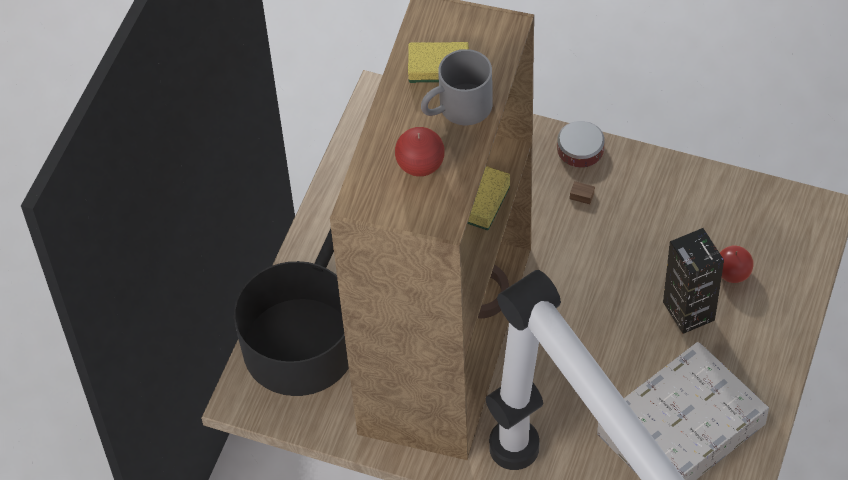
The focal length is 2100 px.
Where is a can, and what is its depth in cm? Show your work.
Pixel: (580, 144)
Endpoints: (557, 144), (604, 144)
Apparent size = 604 - 557 = 47 px
Real size ≈ 8.4 cm
Depth = focal length * real size / apparent size = 2100 * 8.4 / 47 = 375.3 cm
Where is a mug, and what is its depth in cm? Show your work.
Pixel: (462, 88)
Endpoints: (451, 121), (473, 50)
Apparent size = sqrt((473 - 451)^2 + (121 - 50)^2) = 74 px
Real size ≈ 10.7 cm
Depth = focal length * real size / apparent size = 2100 * 10.7 / 74 = 303.6 cm
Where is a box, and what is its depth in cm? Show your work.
Pixel: (693, 280)
Endpoints: (666, 278), (719, 283)
Apparent size = sqrt((719 - 666)^2 + (283 - 278)^2) = 53 px
Real size ≈ 9.2 cm
Depth = focal length * real size / apparent size = 2100 * 9.2 / 53 = 364.5 cm
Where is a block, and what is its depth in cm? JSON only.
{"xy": [582, 192], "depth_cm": 372.9}
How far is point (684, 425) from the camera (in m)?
3.417
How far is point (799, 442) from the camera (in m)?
4.360
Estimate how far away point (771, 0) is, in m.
5.024
